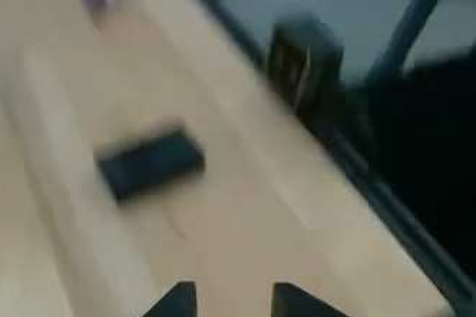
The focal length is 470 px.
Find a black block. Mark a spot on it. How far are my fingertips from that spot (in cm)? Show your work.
Where the fingertips would meet: pixel (231, 298), depth ≈ 11.0 cm
Black block: pixel (149, 162), depth ≈ 28.4 cm
Ahead = object depth − fingertip depth = 28.4 − 11.0 = 17.4 cm
Right of the fingertips ≈ -3.4 cm
Down from the fingertips ≈ -5.2 cm
Total distance = √(ahead² + right² + down²) = √(17.4² + (-3.4)² + (-5.2)²) = 18.5 cm
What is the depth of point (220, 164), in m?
0.299
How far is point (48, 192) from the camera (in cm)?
28.8
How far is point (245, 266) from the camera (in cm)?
25.7
